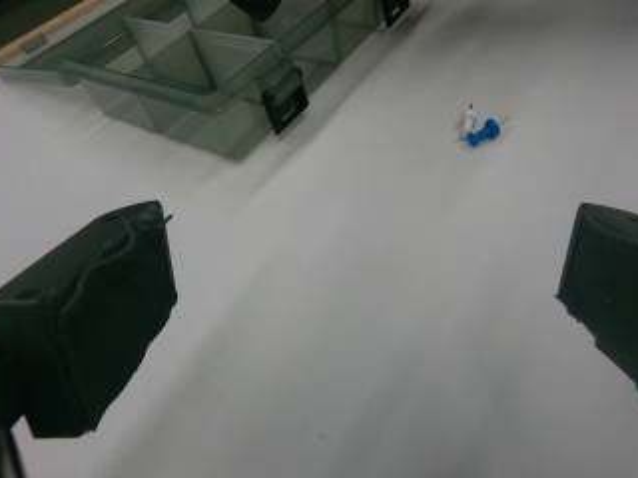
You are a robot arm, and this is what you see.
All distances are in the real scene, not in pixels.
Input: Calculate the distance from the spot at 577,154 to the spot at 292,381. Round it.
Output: 0.16 metres
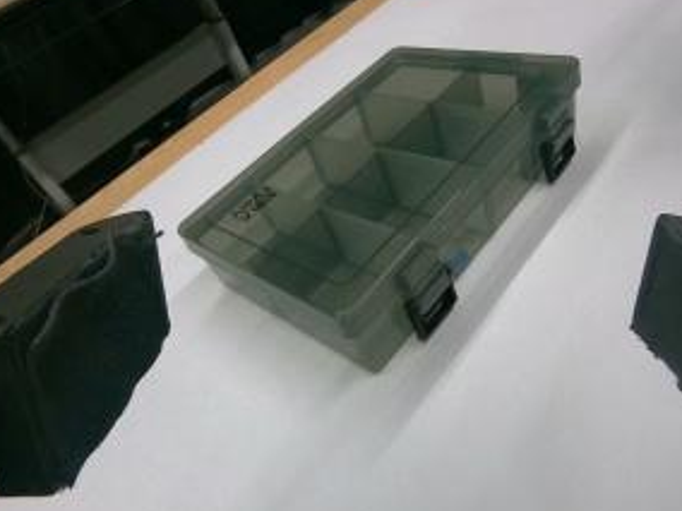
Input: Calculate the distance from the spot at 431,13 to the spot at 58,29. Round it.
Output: 1.50 metres
